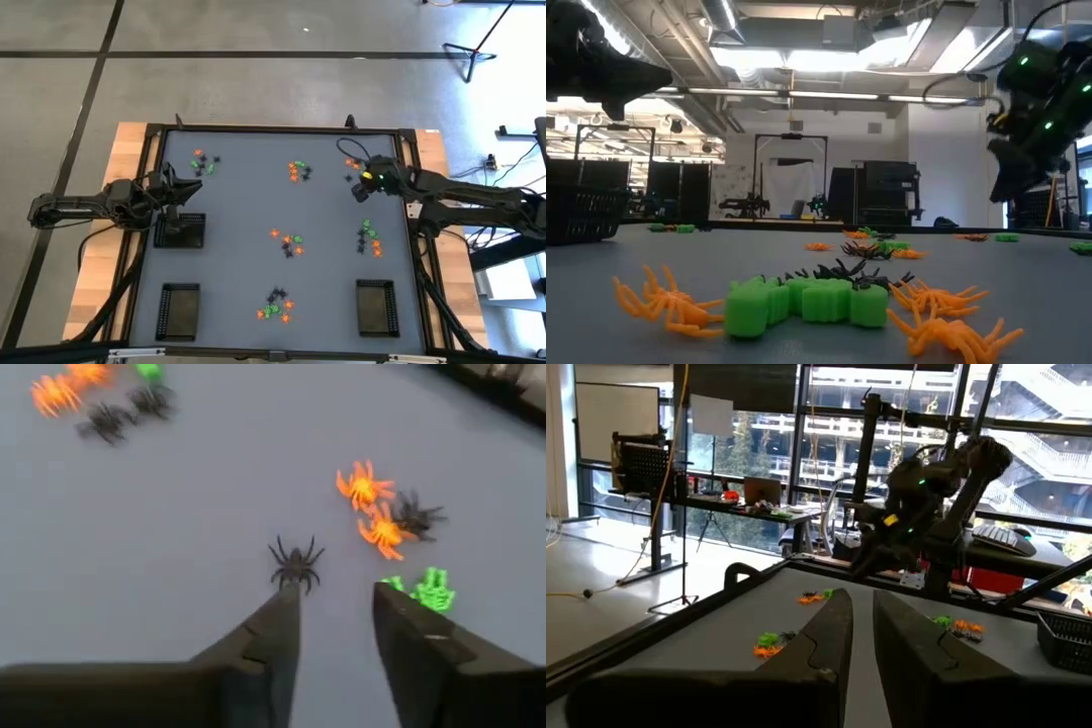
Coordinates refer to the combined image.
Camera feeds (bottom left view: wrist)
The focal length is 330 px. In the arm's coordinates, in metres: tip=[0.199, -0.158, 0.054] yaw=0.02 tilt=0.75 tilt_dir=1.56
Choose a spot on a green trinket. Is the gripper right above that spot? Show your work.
Green trinket: at (427, 589)
Going straight down, the gripper lands at: (324, 629)
Error right in the picture ~ 0.053 m
Error up in the picture ~ 0.020 m
Picture right, in the arm's axes = (cos(yaw), sin(yaw)) = (cos(0.02), sin(0.02)) = (1.000, 0.020)
Picture up, in the arm's axes = (-sin(yaw), cos(yaw)) = (-0.020, 1.000)
Move = error right * picture right + error up * picture up = 0.053 * (1.000, 0.020) + 0.020 * (-0.020, 1.000) = (0.053, 0.021) m
Goal = tip + move = (0.199, -0.158) + (0.053, 0.021) = (0.252, -0.137) m
Length of the move = sqrt(0.053**2 + 0.021**2) = 0.057 m
Lined up (within 0.02 m)? 0.057 >= 0.02, so no
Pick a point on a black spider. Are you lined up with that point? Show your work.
Black spider: at (294, 562)
Going straight down, the gripper lands at: (324, 629)
Error right in the picture ~ -0.015 m
Error up in the picture ~ 0.036 m
Picture right, in the arm's axes = (cos(yaw), sin(yaw)) = (cos(0.02), sin(0.02)) = (1.000, 0.020)
Picture up, in the arm's axes = (-sin(yaw), cos(yaw)) = (-0.020, 1.000)
Move = error right * picture right + error up * picture up = -0.015 * (1.000, 0.020) + 0.036 * (-0.020, 1.000) = (-0.016, 0.036) m
Goal = tip + move = (0.199, -0.158) + (-0.016, 0.036) = (0.183, -0.122) m
Length of the move = sqrt((-0.016)**2 + 0.036**2) = 0.039 m
Lined up (within 0.02 m)? 0.039 >= 0.02, so no
